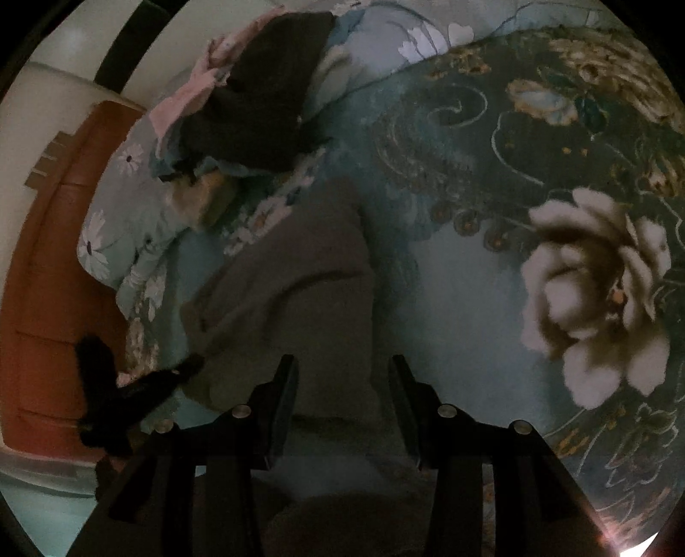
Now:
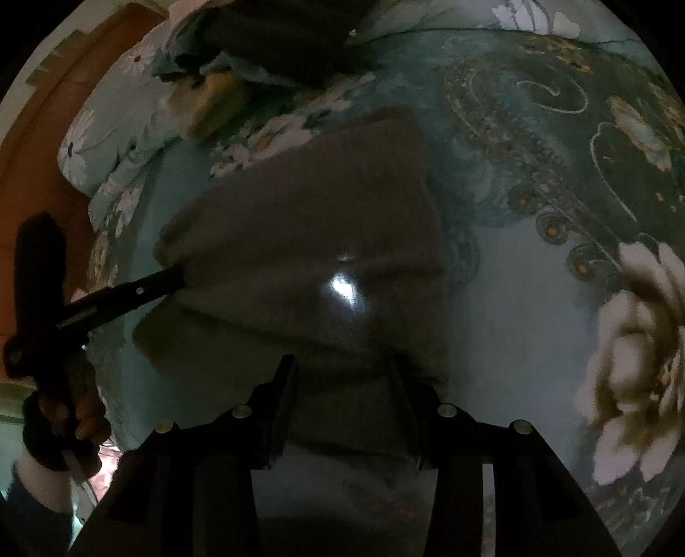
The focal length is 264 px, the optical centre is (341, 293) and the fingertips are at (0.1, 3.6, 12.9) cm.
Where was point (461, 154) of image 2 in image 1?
[393, 195]
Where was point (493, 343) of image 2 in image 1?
[441, 323]
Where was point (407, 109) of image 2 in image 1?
[350, 173]
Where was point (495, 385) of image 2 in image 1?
[452, 354]
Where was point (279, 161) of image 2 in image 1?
[272, 233]
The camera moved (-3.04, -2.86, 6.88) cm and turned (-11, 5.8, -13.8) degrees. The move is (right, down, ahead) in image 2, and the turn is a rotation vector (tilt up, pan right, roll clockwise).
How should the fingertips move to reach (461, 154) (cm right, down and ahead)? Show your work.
Same point in image 1: (393, 195)
Lens distortion: too large to triangulate
Estimated depth ≈ 14.9 cm
Right of the camera ≈ 8.3 cm
Down from the camera ≈ -9.6 cm
Offset = (right, down, depth) - fingertips = (8.3, -9.6, 14.9) - (0.1, 3.6, 12.9) = (8.2, -13.2, 2.0) cm
Between the fingers? no
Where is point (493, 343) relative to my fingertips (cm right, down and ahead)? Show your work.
Same point in image 1: (441, 323)
Lens distortion: too large to triangulate
Estimated depth ≈ 12.4 cm
Right of the camera ≈ 8.2 cm
Down from the camera ≈ 2.7 cm
Offset = (right, down, depth) - fingertips = (8.2, 2.7, 12.4) - (0.1, 3.6, 12.9) = (8.1, -0.9, -0.5) cm
Between the fingers? no
